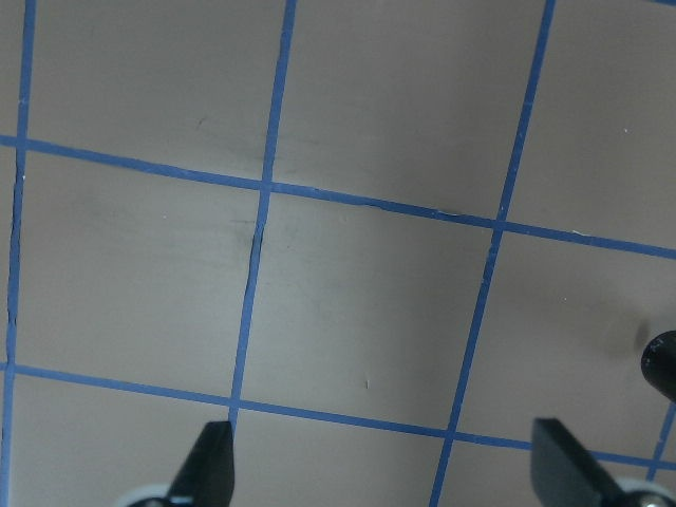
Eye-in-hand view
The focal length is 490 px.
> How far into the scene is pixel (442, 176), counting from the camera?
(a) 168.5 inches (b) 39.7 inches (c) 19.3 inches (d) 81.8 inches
c
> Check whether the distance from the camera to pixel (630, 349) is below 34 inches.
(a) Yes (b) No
a
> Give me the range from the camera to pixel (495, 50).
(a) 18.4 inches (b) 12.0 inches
a
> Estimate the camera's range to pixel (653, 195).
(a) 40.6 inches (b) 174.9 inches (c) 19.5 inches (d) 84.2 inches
c
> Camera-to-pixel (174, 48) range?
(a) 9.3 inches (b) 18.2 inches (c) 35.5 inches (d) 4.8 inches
b
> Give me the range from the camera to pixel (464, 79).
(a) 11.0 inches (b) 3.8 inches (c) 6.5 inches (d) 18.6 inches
d
